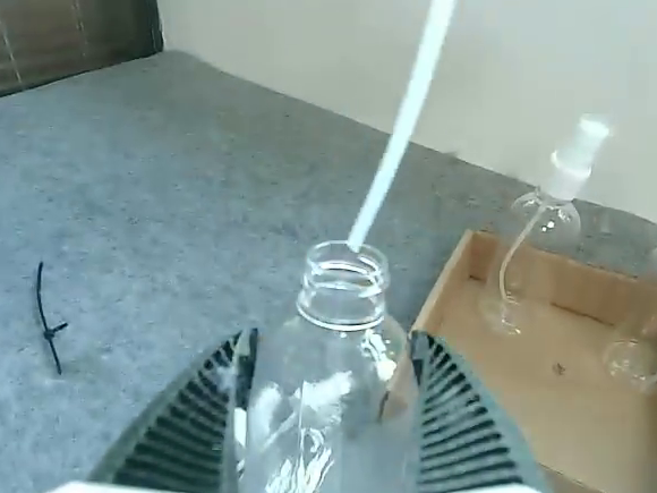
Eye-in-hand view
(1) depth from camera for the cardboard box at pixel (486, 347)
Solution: 32.2 centimeters
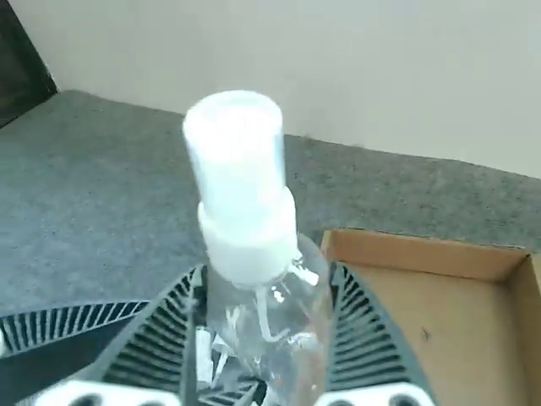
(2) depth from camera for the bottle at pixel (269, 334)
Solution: 11.9 centimeters
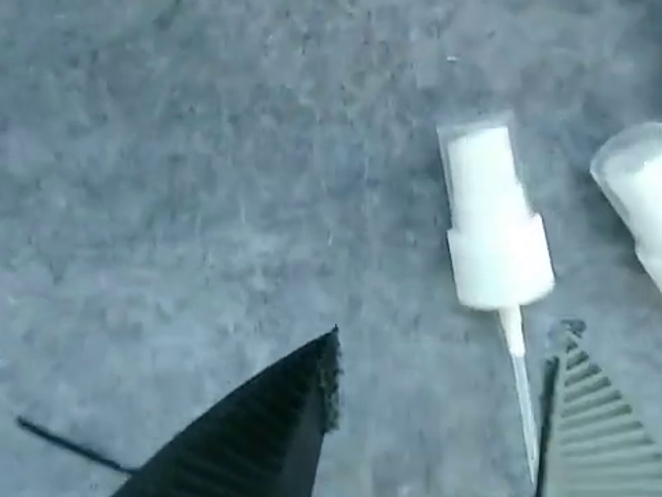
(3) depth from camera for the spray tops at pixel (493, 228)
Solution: 14.4 centimeters
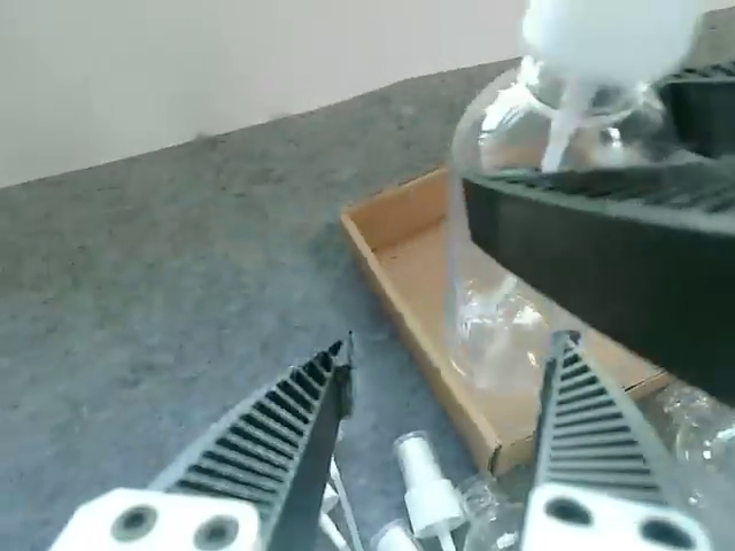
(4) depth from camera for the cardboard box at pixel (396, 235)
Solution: 32.2 centimeters
